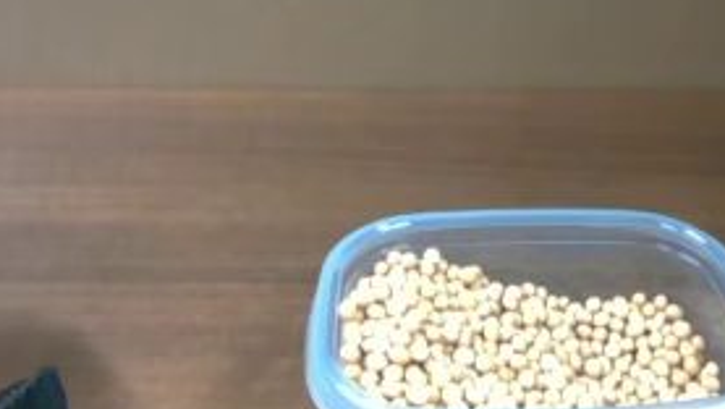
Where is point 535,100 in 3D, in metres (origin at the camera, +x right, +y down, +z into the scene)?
(0.128, -0.076, 0.614)

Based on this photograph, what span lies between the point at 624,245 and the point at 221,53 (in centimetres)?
37.4

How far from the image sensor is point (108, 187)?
518 millimetres

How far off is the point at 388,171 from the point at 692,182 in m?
0.19

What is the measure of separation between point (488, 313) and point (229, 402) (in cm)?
11.7

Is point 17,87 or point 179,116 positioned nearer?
point 179,116

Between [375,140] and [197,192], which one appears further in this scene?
[375,140]

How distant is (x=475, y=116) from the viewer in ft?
1.95

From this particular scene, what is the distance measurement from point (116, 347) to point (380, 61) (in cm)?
30.6

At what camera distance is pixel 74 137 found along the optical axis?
0.57 meters

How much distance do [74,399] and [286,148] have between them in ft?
0.74

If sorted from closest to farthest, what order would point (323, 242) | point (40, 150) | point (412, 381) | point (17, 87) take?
point (412, 381), point (323, 242), point (40, 150), point (17, 87)

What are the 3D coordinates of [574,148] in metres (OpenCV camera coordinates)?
(0.140, -0.037, 0.549)

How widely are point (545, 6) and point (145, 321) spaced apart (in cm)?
35.5

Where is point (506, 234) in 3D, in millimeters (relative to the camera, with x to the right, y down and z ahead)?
(59, 12, 345)

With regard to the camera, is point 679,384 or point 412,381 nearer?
point 412,381

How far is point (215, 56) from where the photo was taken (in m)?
0.63

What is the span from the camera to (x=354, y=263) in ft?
1.07

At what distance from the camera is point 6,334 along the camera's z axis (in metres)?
0.41

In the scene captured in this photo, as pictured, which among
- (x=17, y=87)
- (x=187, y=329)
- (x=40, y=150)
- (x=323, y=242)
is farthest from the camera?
(x=17, y=87)

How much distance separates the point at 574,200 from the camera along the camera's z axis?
1.622 ft

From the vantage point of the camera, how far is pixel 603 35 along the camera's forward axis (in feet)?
2.00

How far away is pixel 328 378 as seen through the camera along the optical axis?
0.27m
